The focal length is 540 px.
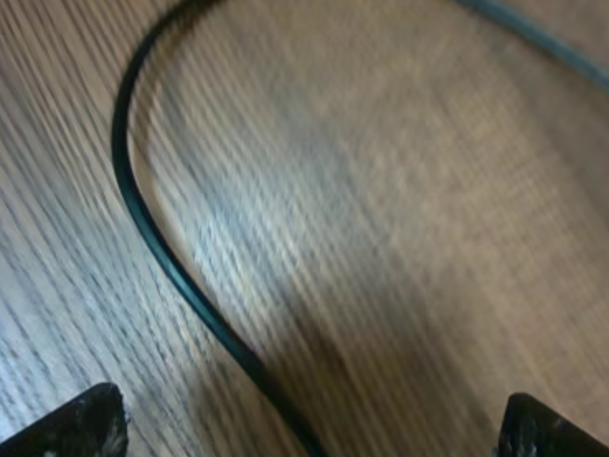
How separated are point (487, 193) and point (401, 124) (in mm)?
27

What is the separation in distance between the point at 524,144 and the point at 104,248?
106mm

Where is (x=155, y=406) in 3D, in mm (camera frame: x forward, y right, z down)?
(121, -33, 40)

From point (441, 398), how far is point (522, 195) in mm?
54

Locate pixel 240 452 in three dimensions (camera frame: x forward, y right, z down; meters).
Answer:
(0.120, -0.014, 0.050)

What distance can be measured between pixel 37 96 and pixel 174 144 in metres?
0.035

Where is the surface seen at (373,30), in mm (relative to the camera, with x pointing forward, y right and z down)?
(137, 18, -51)

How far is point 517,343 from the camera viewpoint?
0.415 ft

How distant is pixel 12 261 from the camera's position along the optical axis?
125 millimetres

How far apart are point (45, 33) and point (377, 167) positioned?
0.289 ft

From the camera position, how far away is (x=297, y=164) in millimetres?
131

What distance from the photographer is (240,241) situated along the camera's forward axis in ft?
0.418

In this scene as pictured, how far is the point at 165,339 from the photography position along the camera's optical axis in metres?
0.123

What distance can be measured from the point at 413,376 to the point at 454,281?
2.5 cm

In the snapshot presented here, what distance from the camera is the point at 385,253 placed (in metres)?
0.129

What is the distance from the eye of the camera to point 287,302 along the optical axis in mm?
126

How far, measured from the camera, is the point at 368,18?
5.40 inches

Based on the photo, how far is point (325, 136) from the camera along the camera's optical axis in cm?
13.2
